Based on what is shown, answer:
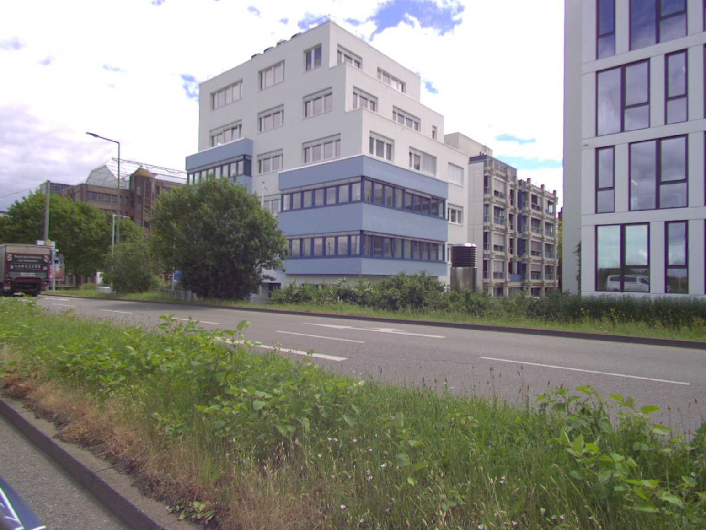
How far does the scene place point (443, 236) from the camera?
3891 centimetres

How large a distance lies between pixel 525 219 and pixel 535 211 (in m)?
2.20

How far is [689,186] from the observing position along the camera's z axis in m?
18.4

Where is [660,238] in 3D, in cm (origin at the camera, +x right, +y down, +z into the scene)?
(1304, -110, 1910)

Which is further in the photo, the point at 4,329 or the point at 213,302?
the point at 213,302

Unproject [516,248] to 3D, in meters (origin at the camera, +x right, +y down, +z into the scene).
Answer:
(24.14, -2.35, 66.92)

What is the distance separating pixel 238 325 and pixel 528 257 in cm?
6196

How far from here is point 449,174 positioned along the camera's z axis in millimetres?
41965

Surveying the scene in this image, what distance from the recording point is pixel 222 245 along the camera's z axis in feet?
69.7

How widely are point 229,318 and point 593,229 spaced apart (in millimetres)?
16532

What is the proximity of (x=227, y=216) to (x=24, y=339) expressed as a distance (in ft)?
44.5

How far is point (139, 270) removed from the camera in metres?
27.2

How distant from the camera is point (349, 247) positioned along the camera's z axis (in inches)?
1254

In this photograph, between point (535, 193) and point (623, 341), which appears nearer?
point (623, 341)

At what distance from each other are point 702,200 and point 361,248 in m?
18.8

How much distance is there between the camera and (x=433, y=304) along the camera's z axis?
72.1 feet

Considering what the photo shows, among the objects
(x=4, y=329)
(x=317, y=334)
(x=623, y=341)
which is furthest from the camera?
(x=317, y=334)

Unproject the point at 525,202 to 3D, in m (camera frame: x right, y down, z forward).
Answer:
(25.65, -9.00, 67.44)

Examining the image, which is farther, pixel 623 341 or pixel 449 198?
pixel 449 198

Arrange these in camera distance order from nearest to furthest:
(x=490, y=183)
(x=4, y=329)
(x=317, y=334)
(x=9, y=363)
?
(x=9, y=363) < (x=4, y=329) < (x=317, y=334) < (x=490, y=183)

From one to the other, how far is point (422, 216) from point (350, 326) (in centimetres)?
2498

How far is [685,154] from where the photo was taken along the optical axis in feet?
60.9

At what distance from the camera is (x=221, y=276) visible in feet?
69.2
